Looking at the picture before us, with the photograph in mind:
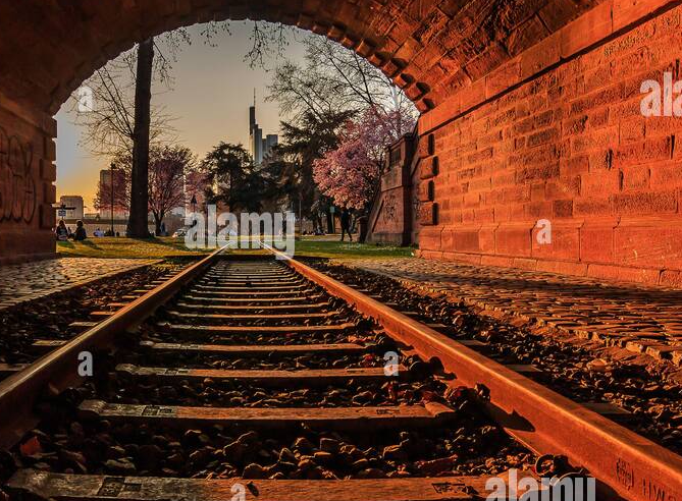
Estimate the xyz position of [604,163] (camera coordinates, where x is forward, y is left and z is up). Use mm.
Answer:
(9541, -3489, 1159)

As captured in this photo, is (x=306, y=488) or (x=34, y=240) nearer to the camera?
(x=306, y=488)

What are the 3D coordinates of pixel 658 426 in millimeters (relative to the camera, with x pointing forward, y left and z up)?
(2906, -1295, -741)

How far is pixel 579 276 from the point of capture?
10043 millimetres

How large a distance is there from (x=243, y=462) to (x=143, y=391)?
3.78 feet

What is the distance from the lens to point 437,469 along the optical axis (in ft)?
7.79

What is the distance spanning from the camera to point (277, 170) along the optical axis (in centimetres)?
6434

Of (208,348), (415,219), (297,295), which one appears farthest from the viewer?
(415,219)

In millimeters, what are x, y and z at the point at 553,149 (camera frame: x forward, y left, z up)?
(10805, -3209, 1552)

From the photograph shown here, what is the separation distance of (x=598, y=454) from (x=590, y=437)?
81mm

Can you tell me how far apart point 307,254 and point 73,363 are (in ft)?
54.3

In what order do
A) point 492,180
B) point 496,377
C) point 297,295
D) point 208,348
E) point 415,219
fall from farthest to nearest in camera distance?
point 415,219 > point 492,180 > point 297,295 > point 208,348 > point 496,377

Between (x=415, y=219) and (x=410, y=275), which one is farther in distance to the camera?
(x=415, y=219)

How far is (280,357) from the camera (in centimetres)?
428

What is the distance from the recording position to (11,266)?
12085 mm

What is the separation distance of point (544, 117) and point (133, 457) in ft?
32.8

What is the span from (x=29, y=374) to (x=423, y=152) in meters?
14.7

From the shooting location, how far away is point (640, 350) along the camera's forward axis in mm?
4299

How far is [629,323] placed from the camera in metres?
5.34

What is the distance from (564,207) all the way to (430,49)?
4.81m

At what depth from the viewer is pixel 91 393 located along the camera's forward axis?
301 centimetres

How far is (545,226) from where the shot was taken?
11.1 m

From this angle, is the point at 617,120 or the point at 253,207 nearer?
the point at 617,120
